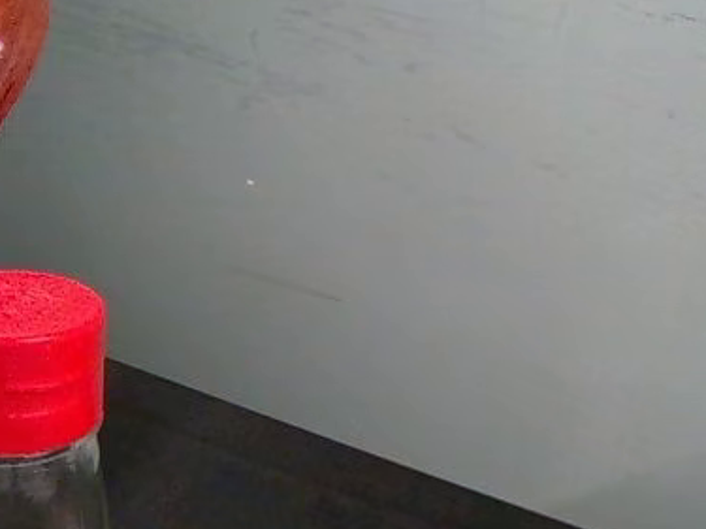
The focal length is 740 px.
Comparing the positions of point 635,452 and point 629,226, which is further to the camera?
point 635,452

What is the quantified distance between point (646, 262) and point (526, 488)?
256 millimetres

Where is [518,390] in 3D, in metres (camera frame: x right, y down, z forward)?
(0.157, 0.119, 0.683)

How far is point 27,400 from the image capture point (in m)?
0.13

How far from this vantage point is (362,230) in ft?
2.28

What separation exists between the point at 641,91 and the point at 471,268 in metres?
0.20

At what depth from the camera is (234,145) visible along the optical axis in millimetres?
717

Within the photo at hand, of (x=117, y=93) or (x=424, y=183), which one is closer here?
(x=424, y=183)

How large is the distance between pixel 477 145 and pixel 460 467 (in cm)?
31.9

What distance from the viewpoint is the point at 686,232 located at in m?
0.59

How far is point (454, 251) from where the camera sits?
2.194 feet

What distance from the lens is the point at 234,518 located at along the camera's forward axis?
34.2cm

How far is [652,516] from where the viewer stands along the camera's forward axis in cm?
67.1

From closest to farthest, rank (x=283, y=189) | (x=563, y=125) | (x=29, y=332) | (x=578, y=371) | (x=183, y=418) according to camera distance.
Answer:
(x=29, y=332) → (x=183, y=418) → (x=563, y=125) → (x=578, y=371) → (x=283, y=189)

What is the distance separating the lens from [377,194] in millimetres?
681

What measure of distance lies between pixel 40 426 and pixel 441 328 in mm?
581

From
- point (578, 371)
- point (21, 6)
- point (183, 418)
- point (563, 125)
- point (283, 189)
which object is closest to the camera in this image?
point (21, 6)

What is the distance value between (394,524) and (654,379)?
14.86 inches

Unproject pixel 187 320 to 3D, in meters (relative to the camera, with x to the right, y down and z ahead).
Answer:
(-0.171, 0.060, 0.791)

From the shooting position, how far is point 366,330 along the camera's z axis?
2.368 feet

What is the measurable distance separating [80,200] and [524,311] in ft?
1.53

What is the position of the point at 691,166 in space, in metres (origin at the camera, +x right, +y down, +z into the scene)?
(0.272, -0.079, 0.580)
